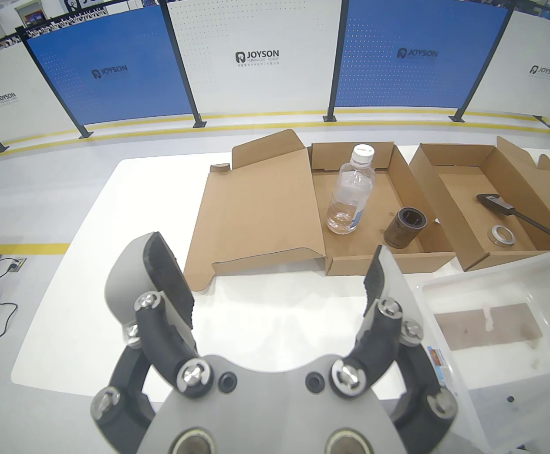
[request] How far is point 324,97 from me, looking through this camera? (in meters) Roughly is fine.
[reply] It's about 2.22 meters away.
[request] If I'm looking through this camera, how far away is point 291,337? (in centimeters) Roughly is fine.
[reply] Roughly 33 centimeters from the viewpoint.
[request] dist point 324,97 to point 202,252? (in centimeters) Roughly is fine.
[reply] Estimated: 240 centimeters.
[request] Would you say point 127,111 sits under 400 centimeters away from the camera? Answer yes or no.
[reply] yes
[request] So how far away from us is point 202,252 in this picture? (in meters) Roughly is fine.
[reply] 0.42 meters from the camera.
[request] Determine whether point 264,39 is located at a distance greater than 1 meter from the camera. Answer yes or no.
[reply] yes
